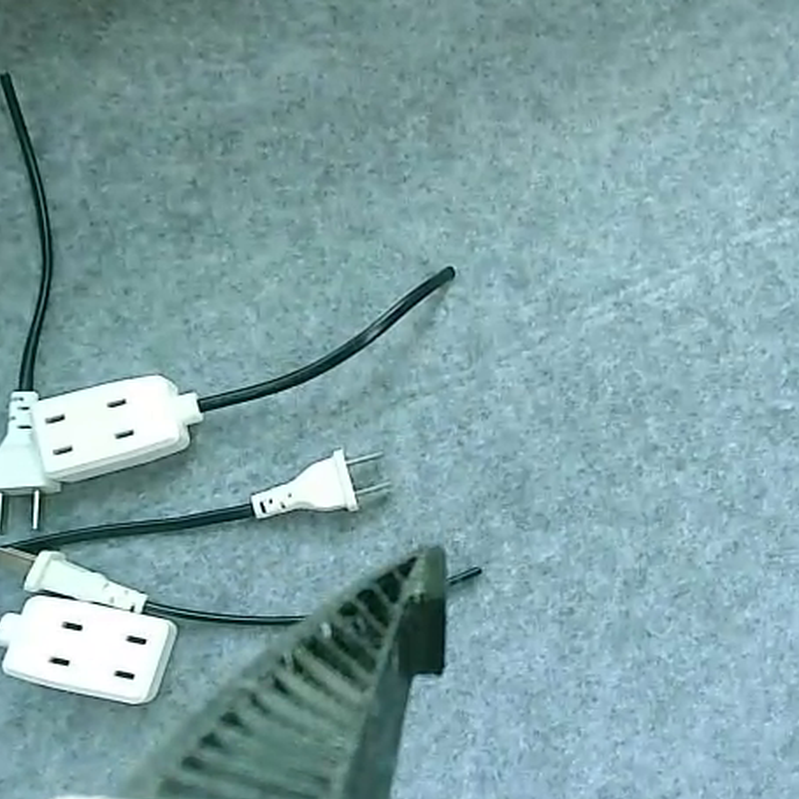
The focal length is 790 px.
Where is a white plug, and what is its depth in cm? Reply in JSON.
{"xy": [69, 645], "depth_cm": 27.5}
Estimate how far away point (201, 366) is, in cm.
32.3
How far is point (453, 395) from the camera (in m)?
0.339
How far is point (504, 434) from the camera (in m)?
0.339
